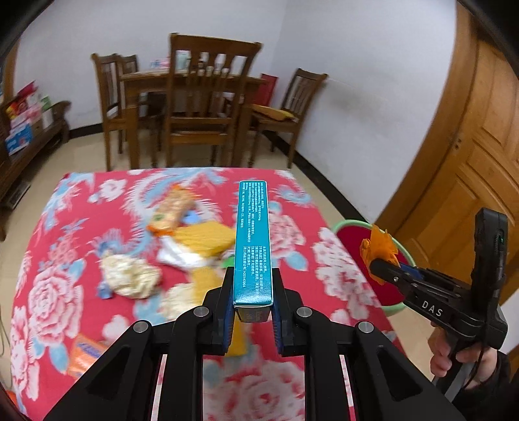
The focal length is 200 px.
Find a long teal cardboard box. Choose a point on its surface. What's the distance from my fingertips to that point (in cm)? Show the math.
Where the fingertips would meet: at (254, 273), depth ≈ 13.1 cm
Long teal cardboard box: at (251, 239), depth ≈ 10.9 cm
Forward = object depth - fingertip depth = 10.9 - 13.1 = -2.2 cm
Right of the fingertips ≈ -0.2 cm
Down from the fingertips ≈ -2.5 cm
Total distance = sqrt(forward^2 + right^2 + down^2) = sqrt((-2.2)^2 + (-0.2)^2 + (-2.5)^2) = 3.3 cm
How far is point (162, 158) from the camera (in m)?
1.460
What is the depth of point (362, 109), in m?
1.080
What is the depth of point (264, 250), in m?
0.105
